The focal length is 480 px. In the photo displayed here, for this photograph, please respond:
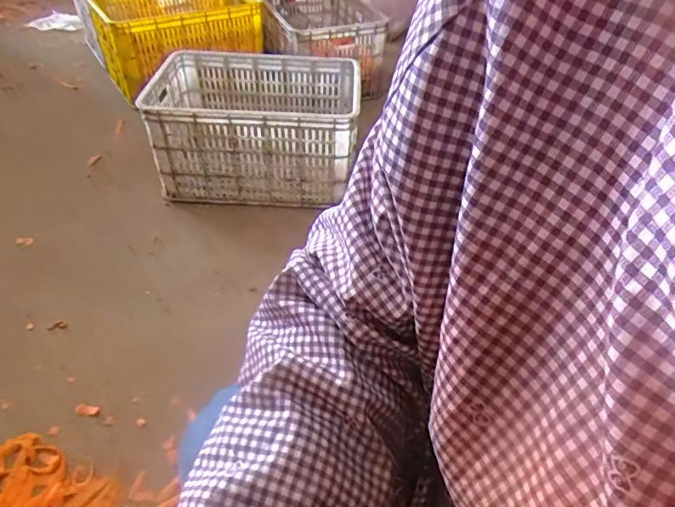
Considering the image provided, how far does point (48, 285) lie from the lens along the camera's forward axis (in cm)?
97.7

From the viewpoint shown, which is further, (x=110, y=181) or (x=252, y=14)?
(x=252, y=14)

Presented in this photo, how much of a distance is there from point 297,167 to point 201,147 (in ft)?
0.734

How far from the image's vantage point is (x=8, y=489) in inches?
27.51

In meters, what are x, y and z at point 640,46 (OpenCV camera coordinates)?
(0.096, -0.066, 0.153)

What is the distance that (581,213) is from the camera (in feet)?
0.580

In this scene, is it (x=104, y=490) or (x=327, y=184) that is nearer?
(x=104, y=490)

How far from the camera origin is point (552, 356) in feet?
0.637

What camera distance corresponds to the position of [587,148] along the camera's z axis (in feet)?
0.560

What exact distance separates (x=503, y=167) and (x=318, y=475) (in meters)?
0.179

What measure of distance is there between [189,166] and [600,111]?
1070mm

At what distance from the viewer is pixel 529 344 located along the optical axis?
20.0cm

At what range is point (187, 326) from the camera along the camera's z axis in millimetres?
955

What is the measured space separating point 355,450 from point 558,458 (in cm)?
12.3

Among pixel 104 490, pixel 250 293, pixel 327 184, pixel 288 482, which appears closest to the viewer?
pixel 288 482

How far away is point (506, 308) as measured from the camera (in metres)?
0.200

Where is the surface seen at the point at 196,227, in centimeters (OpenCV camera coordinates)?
(-33.1, -6.1, 113.7)

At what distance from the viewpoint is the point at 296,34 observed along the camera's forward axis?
4.322 feet

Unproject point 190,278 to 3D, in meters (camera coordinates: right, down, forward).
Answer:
(-0.312, 0.053, 1.022)

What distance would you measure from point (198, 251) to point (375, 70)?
83.3 centimetres

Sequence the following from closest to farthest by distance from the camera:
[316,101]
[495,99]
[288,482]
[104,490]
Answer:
[495,99] < [288,482] < [104,490] < [316,101]

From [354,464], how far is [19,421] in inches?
29.29

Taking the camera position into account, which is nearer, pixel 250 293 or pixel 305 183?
pixel 250 293
